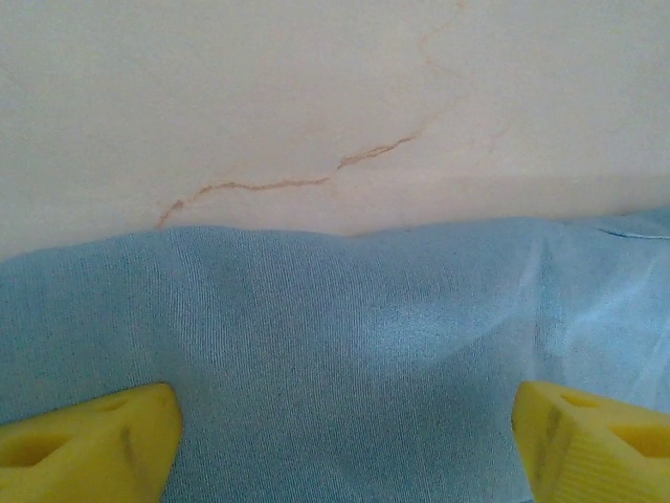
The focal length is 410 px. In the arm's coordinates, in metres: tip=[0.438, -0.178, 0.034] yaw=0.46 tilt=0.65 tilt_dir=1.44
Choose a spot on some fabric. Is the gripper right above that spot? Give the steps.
Fabric: pixel (340, 369)
Where the gripper would land: (336, 399)
Offset right in the image: about 0.001 m
Offset up in the image: about 0.007 m
Image right, in the arm's axes = (cos(yaw), sin(yaw)) = (cos(0.46), sin(0.46)) = (0.896, 0.444)
Image up, in the arm's axes = (-sin(yaw), cos(yaw)) = (-0.444, 0.896)
Move = offset right * image right + offset up * image up = 0.001 * (0.896, 0.444) + 0.007 * (-0.444, 0.896) = (-0.002, 0.007) m
New position = tip + move = (0.438, -0.178) + (-0.002, 0.007) = (0.436, -0.171) m
Length of the move = sqrt((-0.002)^2 + 0.007^2) = 0.007 m
Lined up (within 0.02 m)? 0.007 < 0.02, so yes
